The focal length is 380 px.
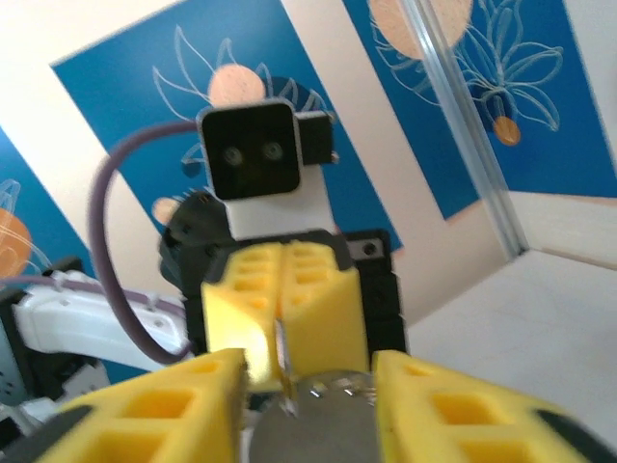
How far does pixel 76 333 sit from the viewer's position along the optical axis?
1.025 ft

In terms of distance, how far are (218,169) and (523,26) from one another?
0.61 meters

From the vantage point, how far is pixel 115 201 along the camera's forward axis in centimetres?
68.9

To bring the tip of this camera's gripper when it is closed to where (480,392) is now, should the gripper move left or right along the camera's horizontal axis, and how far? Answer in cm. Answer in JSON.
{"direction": "right", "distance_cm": 3.1}

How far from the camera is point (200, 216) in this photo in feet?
0.82

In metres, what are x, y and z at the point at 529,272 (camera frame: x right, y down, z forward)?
(0.437, 0.080, 0.736)

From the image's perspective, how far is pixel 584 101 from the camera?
54.2cm

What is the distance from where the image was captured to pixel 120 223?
2.286ft

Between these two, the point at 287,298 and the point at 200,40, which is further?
the point at 200,40

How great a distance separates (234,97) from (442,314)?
583 millimetres

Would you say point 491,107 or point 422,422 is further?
point 491,107

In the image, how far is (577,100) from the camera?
0.55 m

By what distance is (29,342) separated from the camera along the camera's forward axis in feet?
1.06

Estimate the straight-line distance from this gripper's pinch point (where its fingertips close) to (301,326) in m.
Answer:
0.01

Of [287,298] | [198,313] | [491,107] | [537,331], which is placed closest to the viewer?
[287,298]

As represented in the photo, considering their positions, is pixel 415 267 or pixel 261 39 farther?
pixel 415 267

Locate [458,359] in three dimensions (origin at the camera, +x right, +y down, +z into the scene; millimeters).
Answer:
(251, 212, 624)

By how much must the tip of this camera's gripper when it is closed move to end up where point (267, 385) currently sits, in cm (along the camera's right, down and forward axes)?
(-1.1, 0.5, 0.0)

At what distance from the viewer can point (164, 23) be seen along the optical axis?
66.3 cm

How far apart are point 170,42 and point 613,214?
79.7 centimetres

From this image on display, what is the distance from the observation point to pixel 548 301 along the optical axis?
63.9 centimetres

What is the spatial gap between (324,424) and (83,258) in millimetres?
729

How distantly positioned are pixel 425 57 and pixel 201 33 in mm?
435

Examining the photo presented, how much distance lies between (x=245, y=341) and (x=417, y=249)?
0.77 m

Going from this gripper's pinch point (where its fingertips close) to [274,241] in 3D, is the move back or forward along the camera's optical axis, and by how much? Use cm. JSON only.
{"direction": "forward", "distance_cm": 7.6}

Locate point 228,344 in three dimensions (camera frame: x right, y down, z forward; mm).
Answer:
(-22, 32, 106)

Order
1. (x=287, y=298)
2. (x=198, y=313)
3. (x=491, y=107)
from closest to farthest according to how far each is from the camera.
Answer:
(x=287, y=298) < (x=198, y=313) < (x=491, y=107)
